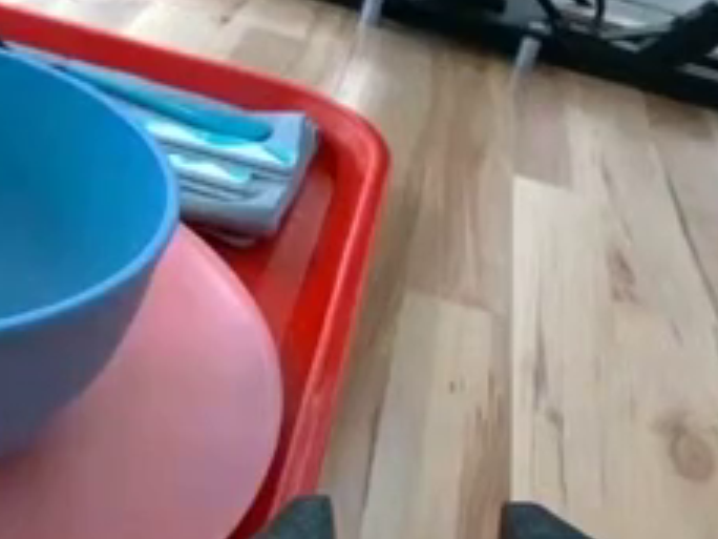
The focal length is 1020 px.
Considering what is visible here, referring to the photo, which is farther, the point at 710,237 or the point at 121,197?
the point at 710,237

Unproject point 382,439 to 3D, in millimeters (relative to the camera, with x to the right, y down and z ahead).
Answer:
(7, 54, 321)

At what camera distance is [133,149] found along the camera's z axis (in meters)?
0.27

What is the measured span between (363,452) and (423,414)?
3.2 cm

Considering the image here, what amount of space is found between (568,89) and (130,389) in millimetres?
458

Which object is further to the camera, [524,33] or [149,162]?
[524,33]

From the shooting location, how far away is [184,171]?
0.40 meters

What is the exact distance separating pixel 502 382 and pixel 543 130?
26.7 cm

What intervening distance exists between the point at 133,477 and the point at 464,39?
51.9cm

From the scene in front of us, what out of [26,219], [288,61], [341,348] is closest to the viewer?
[26,219]

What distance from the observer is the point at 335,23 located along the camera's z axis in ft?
2.21

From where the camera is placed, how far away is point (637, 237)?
0.50m

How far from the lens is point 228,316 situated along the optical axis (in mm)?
317

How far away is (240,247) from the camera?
394 millimetres

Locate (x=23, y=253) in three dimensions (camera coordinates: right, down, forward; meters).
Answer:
(-0.095, -0.004, 0.289)

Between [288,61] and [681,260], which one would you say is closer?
[681,260]

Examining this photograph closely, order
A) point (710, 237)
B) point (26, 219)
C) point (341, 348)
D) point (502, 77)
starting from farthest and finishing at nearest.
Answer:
1. point (502, 77)
2. point (710, 237)
3. point (341, 348)
4. point (26, 219)

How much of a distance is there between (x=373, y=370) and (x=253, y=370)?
0.07m

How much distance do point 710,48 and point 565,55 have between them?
0.10m

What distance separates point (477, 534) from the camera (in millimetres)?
293

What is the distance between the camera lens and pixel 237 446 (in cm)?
26.8

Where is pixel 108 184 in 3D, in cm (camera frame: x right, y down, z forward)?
(-6.8, -2.3, 27.9)

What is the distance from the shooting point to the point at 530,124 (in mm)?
602
